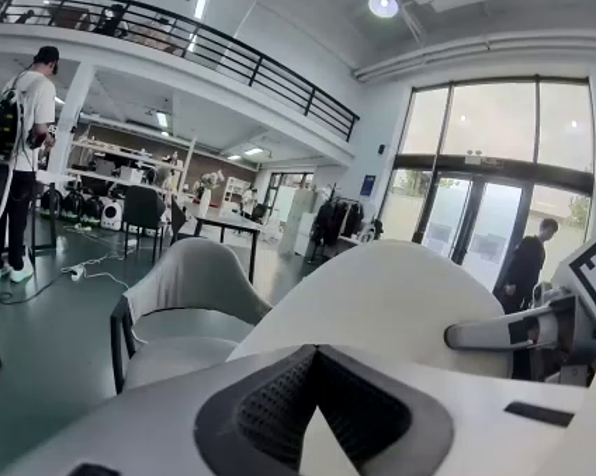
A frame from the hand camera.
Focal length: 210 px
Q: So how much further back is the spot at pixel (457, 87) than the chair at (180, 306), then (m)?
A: 2.33 m
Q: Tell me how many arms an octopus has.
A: An octopus has eight arms.
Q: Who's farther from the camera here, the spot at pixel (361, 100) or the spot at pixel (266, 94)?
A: the spot at pixel (361, 100)
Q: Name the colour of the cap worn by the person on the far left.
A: The cap is black.
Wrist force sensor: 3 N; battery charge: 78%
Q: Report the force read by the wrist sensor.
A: The wrist force sensor reads 3 N.
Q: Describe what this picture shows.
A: A wide-angle view of a bright, high-ceilinged workspace with chairs, tables, a railed upper level, a few people and tall glass doors, seen past a gripper in the foreground.
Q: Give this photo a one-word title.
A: Workspace
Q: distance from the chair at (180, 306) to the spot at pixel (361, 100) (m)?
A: 5.83 m
